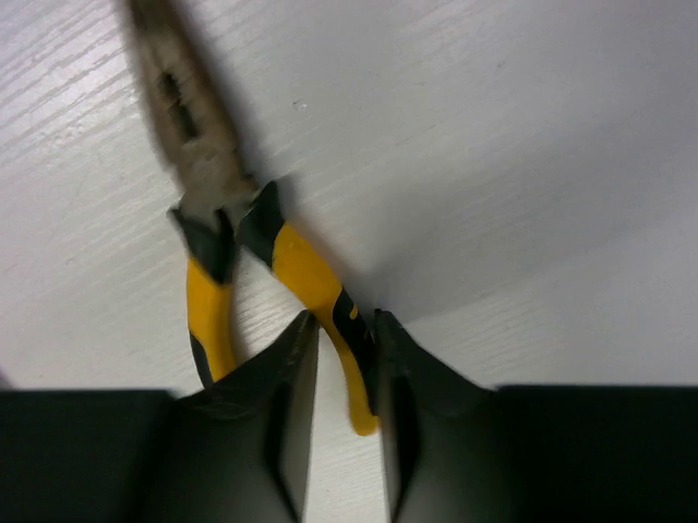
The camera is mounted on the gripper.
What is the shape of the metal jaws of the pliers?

Long and tapered.

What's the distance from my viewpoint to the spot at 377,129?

0.12 m

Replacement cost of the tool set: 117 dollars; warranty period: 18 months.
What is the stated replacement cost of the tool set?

117 dollars.

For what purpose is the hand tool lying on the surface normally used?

Gripping, bending and cutting wire.

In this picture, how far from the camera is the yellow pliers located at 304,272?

0.13 m

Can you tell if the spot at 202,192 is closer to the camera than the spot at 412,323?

Yes

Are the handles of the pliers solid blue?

No, they are yellow and black.

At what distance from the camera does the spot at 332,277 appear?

0.13 m

